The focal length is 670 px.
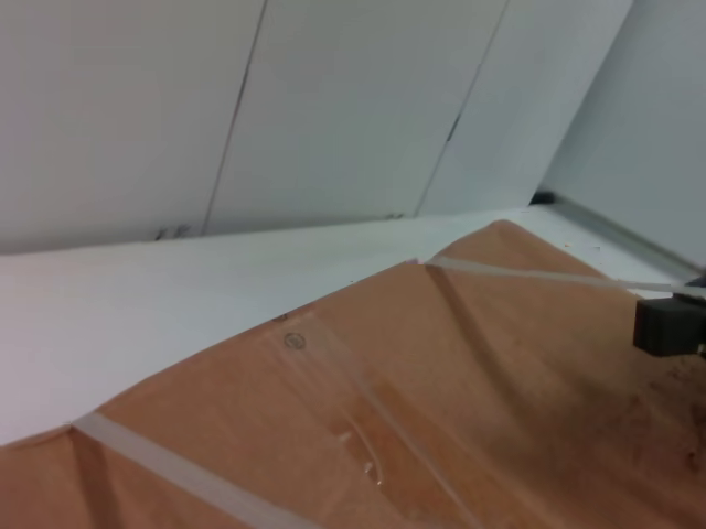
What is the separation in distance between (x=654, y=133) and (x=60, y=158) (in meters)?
1.131

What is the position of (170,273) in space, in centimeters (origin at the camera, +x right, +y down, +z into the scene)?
(-19.3, 0.7, 74.1)

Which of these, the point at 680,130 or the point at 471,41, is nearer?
the point at 471,41

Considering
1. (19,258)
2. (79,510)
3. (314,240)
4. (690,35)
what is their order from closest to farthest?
1. (79,510)
2. (19,258)
3. (314,240)
4. (690,35)

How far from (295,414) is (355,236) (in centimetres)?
50.3

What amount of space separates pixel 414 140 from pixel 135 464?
2.371 ft

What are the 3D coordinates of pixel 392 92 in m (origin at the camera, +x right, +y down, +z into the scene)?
(0.065, -0.248, 0.948)

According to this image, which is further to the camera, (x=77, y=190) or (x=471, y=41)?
(x=471, y=41)

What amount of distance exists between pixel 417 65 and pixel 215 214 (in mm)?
361

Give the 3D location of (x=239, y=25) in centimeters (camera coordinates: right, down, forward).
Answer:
(-11.3, -25.9, 72.3)

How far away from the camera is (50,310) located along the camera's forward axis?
62.2cm

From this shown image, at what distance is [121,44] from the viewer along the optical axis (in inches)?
25.43

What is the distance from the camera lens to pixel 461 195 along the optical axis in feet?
4.064

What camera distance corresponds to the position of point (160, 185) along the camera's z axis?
2.520 feet

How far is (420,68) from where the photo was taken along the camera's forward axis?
3.163 ft

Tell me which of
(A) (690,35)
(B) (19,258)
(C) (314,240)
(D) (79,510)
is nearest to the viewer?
(D) (79,510)

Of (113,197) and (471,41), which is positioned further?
(471,41)

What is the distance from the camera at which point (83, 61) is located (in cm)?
63.0

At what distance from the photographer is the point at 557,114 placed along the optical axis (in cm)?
133.3

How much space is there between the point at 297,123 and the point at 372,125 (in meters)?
0.142

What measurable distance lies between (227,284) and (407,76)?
0.412 meters

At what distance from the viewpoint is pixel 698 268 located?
4.334 ft

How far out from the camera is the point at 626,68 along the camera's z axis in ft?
4.487
